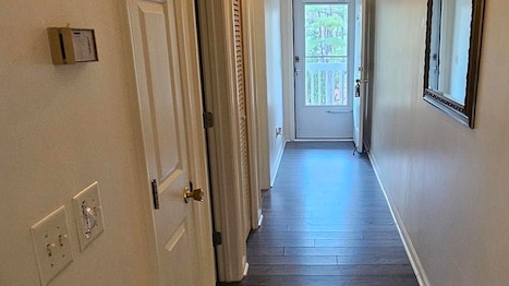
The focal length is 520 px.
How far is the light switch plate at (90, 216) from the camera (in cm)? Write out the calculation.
Endpoints: (95, 182), (82, 251)
Physical span ~ 15.2 cm
Span in pixels = sqrt((95 - 82)**2 + (251 - 182)**2) = 70 px
Distance = focal length * physical span / span in pixels = 520 * 15.2 / 70 = 112.9 cm
